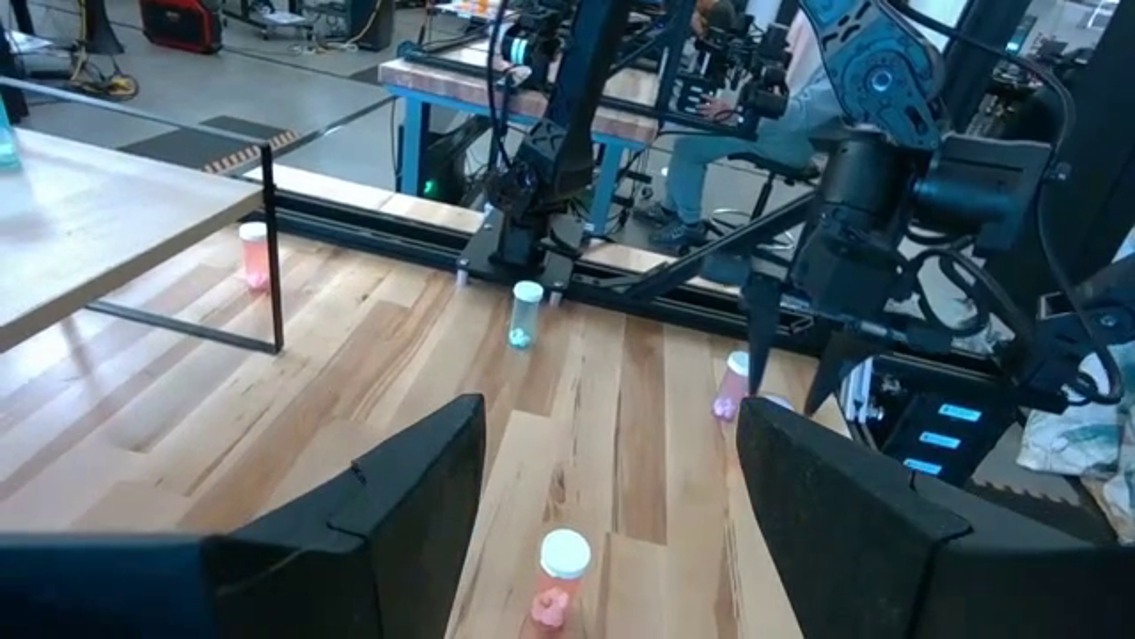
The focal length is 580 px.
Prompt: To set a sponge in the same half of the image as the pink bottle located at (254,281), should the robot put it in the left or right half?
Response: left

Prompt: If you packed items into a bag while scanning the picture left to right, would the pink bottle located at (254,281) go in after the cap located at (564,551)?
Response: no

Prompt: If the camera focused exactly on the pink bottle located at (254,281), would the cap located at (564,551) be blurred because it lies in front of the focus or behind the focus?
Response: in front of the focus

